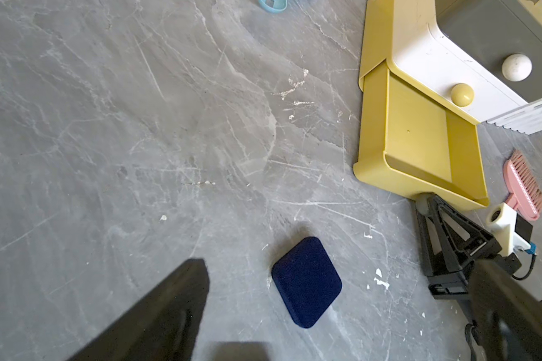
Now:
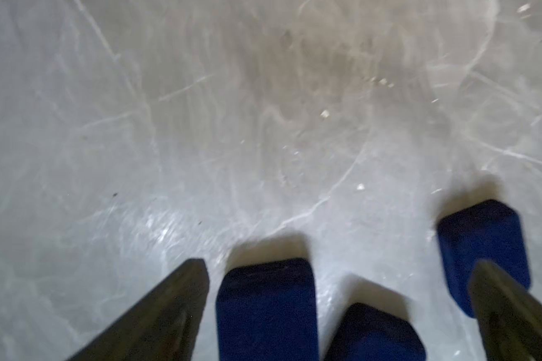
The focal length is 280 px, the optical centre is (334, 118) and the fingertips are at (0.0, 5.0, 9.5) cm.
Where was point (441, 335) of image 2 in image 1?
out of view
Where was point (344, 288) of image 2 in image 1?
[205, 359]
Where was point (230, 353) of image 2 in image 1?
out of view
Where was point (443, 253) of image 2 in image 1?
[281, 293]
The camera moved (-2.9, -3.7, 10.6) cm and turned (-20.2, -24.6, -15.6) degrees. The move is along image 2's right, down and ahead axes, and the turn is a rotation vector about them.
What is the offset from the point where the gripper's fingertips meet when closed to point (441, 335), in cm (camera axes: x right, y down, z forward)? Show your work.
In image 1: out of view, so can't triangulate
Depth by eye ≈ 19.9 cm
Right of the camera ≈ 7.6 cm
Down from the camera ≈ 14.5 cm
Offset = (right, down, depth) − fingertips = (7.6, 14.5, 19.9) − (0.0, 5.0, 9.5) = (7.6, 9.5, 10.4) cm
Between the fingers? no
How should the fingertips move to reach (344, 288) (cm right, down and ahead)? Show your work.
In image 1: (205, 359)
Lens distortion: small
With the camera's turn undone = (205, 359) rotated by (20.2, 24.6, 15.6) degrees = (311, 191)
Shift in y = 191 − 288 = -97 px
Pixels from centre = 191 − 118 = 73 px
Depth = (focal length × move down − pixels from centre × move ahead) ÷ shift = (280 × (-3.7) − 73 × 10.6) ÷ (-97) = (-1036 − 773.8) ÷ (-97) = -1809.8 ÷ (-97) = 18.7 cm
Right of the camera ≈ 0.7 cm
Down from the camera ≈ 10.7 cm
Offset = (right, down, depth) − fingertips = (0.7, 10.7, 18.7) − (0.0, 5.0, 9.5) = (0.7, 5.7, 9.2) cm
Between the fingers? no
